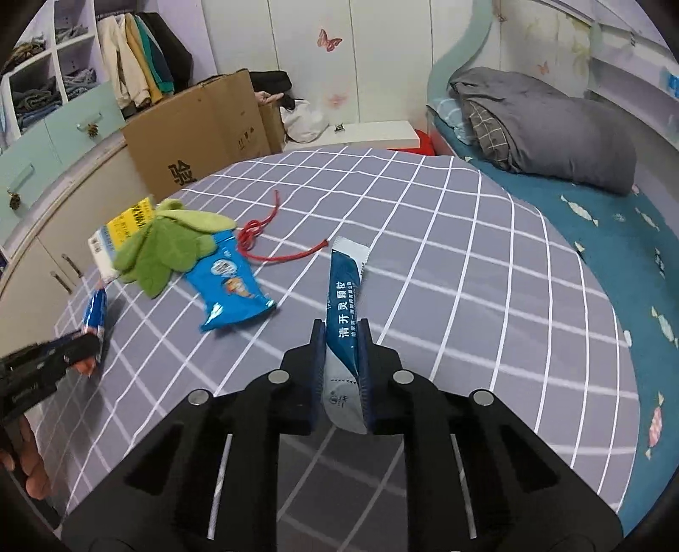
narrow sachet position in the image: (346,314)
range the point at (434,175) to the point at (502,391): 0.21 m
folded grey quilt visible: true
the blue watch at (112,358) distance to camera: not in this picture
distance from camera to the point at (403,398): 0.07 m
